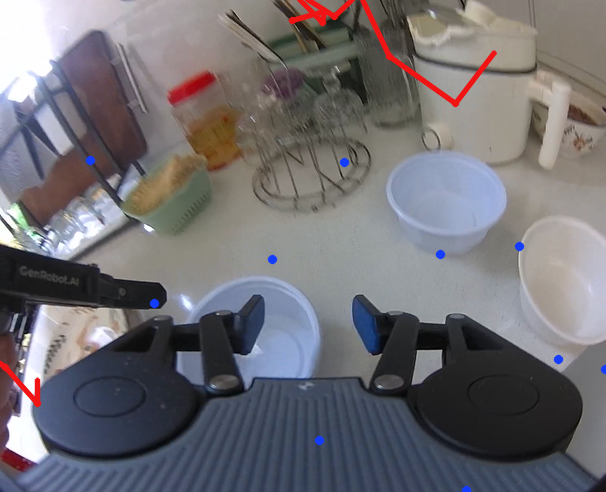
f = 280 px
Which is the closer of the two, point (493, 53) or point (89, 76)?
Point (493, 53)

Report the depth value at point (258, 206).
14.5 inches

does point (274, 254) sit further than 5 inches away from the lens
Yep

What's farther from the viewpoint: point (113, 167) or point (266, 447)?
Point (113, 167)

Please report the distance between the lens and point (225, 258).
12.6 inches

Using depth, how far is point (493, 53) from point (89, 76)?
24.1 inches

